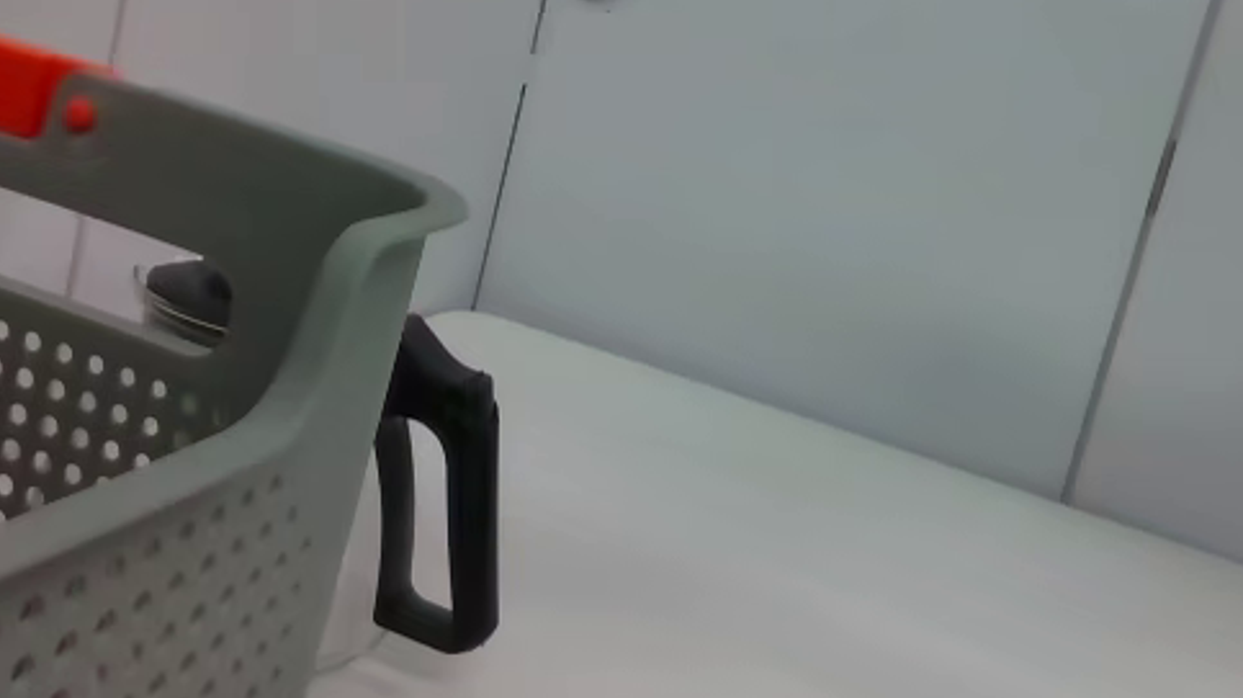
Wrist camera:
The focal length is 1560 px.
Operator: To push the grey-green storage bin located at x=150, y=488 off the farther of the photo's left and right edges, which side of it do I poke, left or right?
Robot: left
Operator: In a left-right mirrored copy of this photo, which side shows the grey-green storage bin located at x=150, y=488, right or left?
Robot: right
